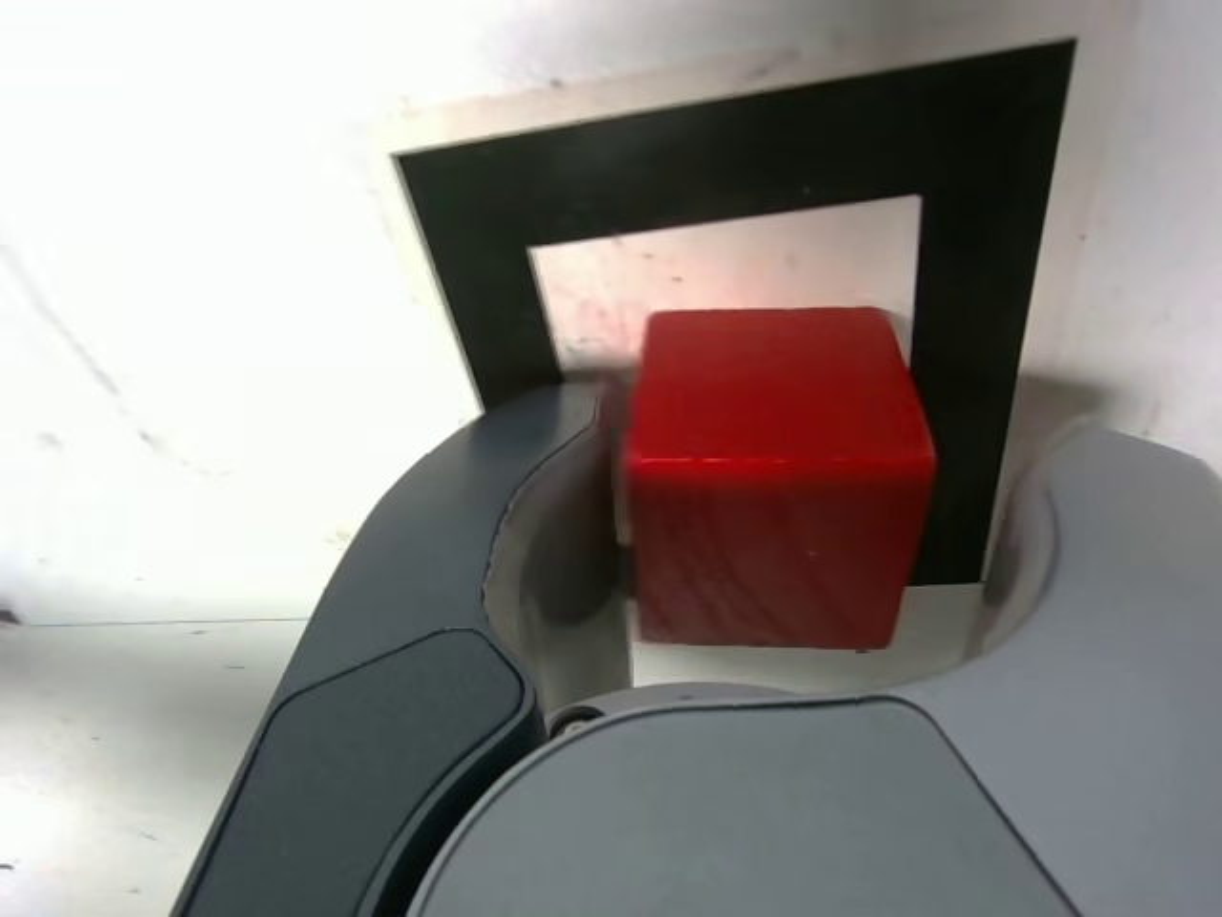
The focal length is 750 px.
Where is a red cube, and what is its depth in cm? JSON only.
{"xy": [774, 469], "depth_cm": 9.6}
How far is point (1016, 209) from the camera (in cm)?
11.1
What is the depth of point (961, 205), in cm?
11.1
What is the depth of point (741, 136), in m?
0.11
